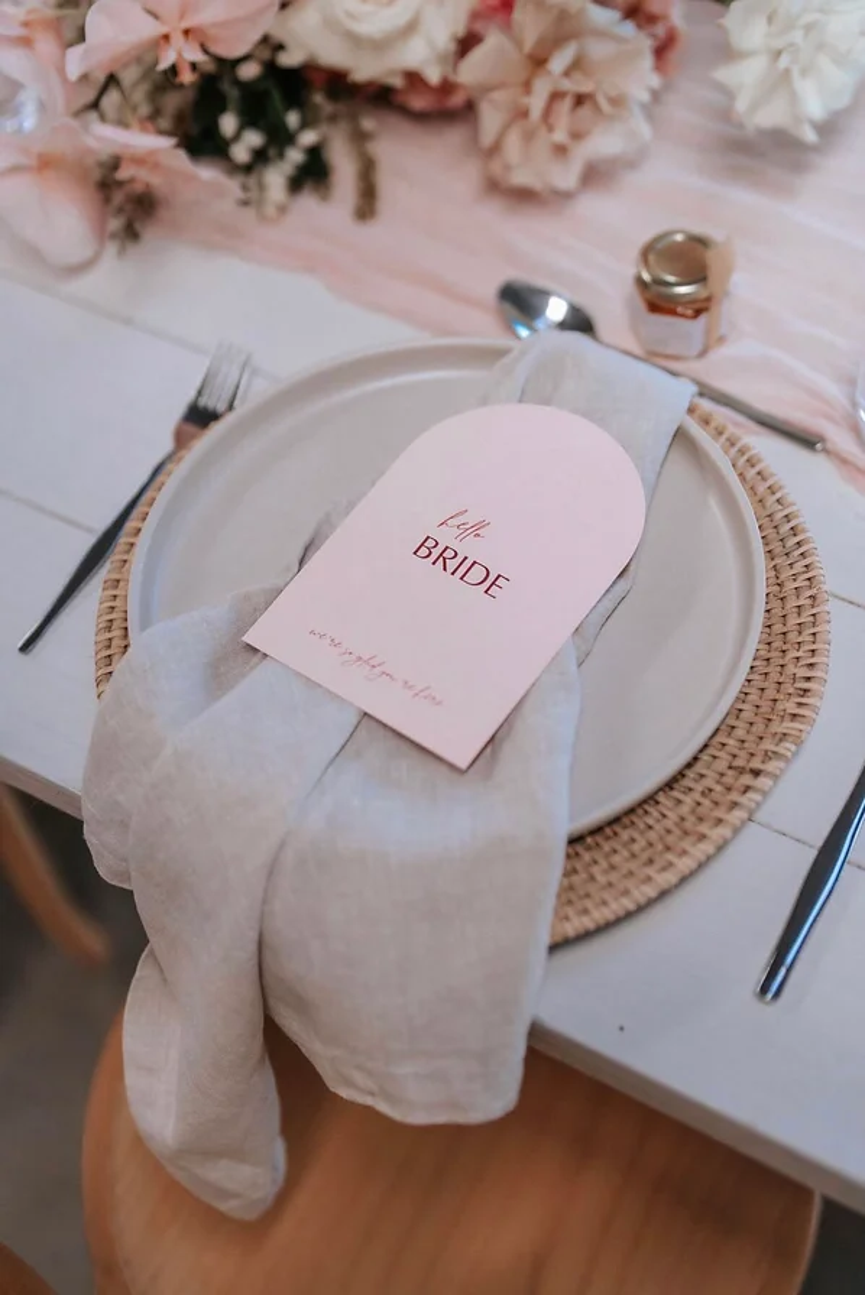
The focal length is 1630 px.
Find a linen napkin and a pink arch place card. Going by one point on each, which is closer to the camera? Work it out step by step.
Linen napkin: pixel (336, 856), depth ≈ 59.3 cm
Pink arch place card: pixel (462, 573), depth ≈ 67.3 cm
Compare the depths: 59.3 < 67.3
Answer: linen napkin
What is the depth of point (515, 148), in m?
0.879
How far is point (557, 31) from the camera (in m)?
0.834
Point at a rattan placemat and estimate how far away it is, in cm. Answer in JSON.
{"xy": [715, 771], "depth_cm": 65.0}
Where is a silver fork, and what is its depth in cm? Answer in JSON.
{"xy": [185, 432], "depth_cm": 78.1}
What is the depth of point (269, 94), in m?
0.900
